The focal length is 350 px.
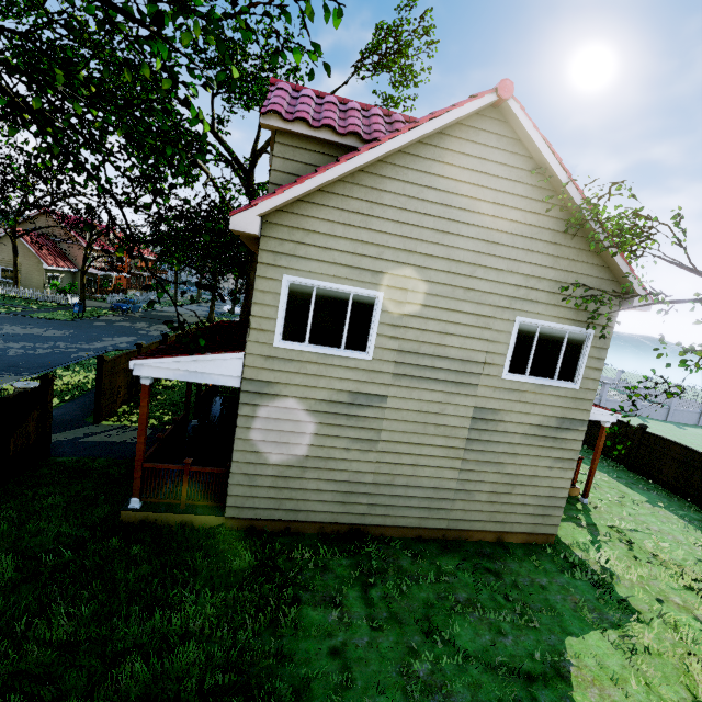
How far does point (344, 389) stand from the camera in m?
7.27

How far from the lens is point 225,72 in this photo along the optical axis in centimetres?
370

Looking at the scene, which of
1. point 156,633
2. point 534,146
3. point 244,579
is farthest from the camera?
point 534,146

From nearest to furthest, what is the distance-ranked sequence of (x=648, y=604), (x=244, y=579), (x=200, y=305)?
(x=244, y=579) → (x=648, y=604) → (x=200, y=305)

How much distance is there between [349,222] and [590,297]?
16.6 ft

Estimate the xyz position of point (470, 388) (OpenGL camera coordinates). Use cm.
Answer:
(262, -83, -773)

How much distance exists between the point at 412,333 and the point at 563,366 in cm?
374

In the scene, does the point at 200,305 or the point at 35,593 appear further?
the point at 200,305

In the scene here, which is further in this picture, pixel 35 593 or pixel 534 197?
pixel 534 197

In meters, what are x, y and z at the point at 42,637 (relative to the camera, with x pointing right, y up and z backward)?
(-4.16, -3.87, -4.73)

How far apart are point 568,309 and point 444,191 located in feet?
12.6

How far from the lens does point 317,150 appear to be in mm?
6832

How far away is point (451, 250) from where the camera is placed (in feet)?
23.4

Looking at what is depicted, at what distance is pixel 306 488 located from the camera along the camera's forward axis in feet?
24.7

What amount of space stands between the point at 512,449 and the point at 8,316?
3437 cm

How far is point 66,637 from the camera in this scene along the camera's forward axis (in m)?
4.67

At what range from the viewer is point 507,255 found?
7324 mm

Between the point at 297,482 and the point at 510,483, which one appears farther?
the point at 510,483

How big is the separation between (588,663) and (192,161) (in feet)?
35.4

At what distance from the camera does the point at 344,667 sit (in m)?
5.04

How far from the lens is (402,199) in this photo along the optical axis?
22.3 ft

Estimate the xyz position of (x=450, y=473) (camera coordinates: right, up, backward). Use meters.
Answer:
(2.27, -2.79, -8.02)

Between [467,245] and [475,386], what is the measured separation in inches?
119
